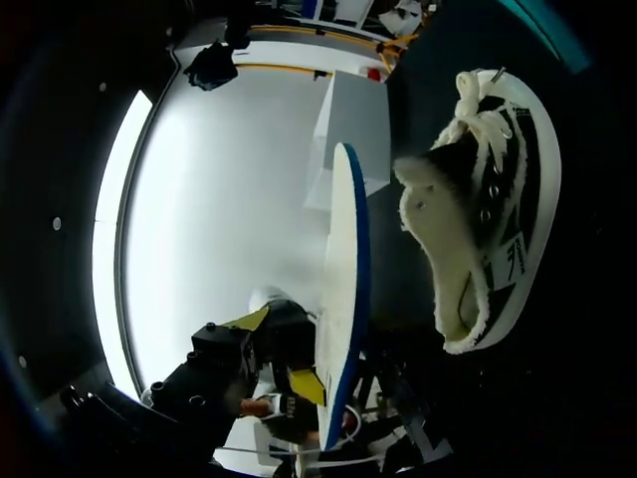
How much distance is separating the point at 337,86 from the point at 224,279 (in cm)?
139.8

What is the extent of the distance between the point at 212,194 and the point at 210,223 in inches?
8.58

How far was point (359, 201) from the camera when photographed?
8.8 cm

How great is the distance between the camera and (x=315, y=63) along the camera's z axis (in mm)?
1675

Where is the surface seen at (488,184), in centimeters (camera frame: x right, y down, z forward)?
(9.9, -3.1, 9.2)

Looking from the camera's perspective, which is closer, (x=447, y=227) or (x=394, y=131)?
(x=447, y=227)

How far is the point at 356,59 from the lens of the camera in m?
1.571

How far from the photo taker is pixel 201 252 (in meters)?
1.370

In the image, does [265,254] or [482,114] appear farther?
[265,254]

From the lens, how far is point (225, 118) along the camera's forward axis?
145.6cm

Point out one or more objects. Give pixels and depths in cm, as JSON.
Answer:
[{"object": "black-and-white shoe", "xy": [488, 229], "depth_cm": 9.3}]

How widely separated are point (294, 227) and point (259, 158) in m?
0.595

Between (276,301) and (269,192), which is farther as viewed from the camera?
(269,192)

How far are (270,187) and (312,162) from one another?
807 millimetres

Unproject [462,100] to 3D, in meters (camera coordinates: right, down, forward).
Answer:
(0.107, -0.103, 0.107)

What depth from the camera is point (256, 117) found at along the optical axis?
1.494 metres

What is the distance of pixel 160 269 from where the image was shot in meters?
1.303

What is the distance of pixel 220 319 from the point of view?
1.364m
